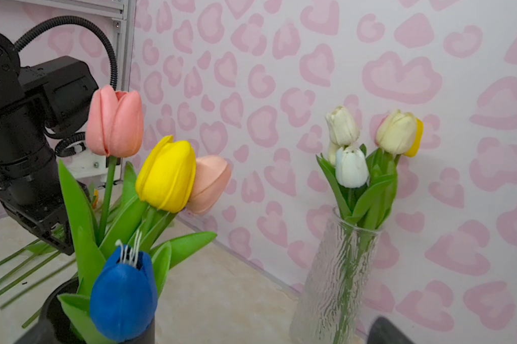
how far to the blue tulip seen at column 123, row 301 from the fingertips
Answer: Around 75 millimeters to the blue tulip seen at column 123, row 301.
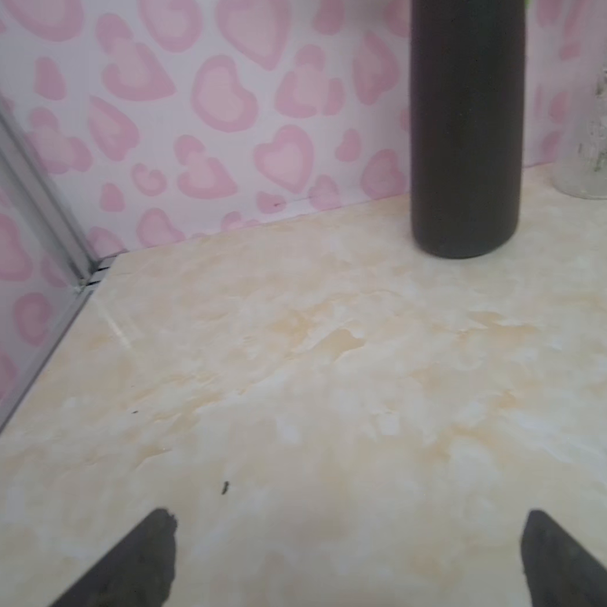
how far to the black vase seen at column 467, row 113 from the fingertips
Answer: Around 283 millimeters to the black vase seen at column 467, row 113.
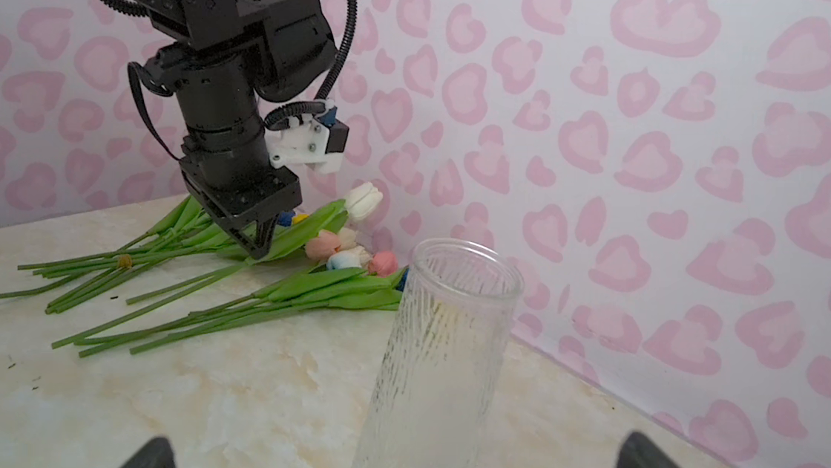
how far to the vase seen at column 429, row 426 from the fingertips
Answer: Around 213 millimeters to the vase seen at column 429, row 426.
